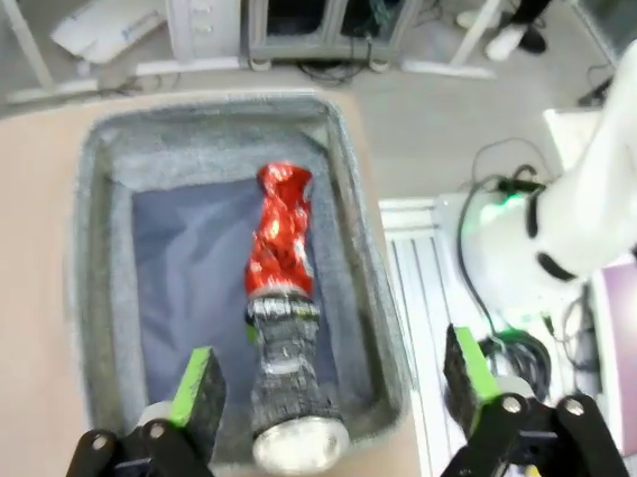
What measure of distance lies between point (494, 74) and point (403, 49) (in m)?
0.481

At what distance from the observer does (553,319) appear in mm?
522

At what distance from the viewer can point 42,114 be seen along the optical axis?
376 millimetres

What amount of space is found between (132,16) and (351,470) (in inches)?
69.11

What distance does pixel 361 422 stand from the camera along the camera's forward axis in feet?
0.900

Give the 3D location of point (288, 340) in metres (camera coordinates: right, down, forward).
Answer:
(-0.021, 0.072, 0.278)

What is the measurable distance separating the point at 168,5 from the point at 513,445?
1464 millimetres

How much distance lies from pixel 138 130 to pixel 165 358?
0.657 feet

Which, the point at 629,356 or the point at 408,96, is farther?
the point at 408,96

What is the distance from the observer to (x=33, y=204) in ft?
1.116

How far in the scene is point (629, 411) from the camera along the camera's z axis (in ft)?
1.501

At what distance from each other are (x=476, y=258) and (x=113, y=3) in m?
1.765

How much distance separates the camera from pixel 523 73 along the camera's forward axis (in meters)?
1.771

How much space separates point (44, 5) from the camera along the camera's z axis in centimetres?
140.9

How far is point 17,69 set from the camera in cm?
130.7

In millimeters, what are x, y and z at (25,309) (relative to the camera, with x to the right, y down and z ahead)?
(-273, 66, 304)

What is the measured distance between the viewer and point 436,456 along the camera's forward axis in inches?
17.98

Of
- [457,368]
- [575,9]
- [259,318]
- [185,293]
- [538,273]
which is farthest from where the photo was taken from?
[575,9]

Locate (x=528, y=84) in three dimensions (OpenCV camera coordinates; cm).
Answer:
(105.4, -77.4, 174.7)

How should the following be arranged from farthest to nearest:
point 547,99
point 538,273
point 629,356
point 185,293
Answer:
point 547,99 > point 629,356 > point 538,273 > point 185,293

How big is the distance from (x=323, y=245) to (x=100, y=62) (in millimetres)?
1449

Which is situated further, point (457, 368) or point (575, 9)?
point (575, 9)
